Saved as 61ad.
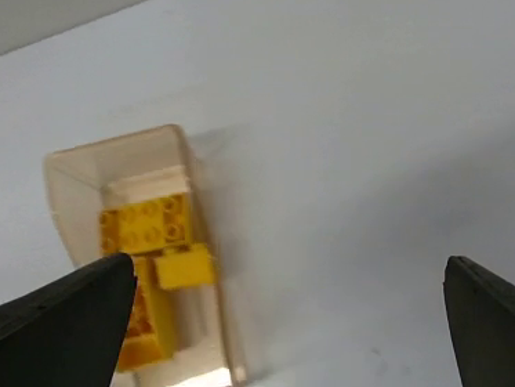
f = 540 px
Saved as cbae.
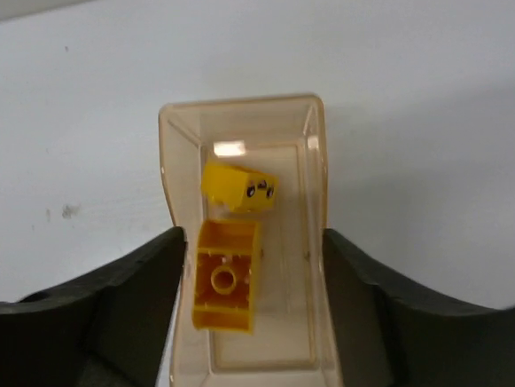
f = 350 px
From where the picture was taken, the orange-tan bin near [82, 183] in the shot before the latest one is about 37 cm away.
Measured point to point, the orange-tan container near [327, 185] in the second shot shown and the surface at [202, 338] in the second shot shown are 13 cm apart.
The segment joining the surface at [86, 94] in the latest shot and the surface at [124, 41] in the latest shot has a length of 4 cm.
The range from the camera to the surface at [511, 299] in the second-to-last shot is 10 cm.
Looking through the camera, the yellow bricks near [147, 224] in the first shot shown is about 34 cm away.
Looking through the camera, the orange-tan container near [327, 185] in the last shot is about 22 cm away.
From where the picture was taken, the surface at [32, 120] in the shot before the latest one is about 39 cm away.
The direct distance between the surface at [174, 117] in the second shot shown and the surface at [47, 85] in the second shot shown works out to 10 cm.
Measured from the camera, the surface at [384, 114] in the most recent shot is 22 cm away.
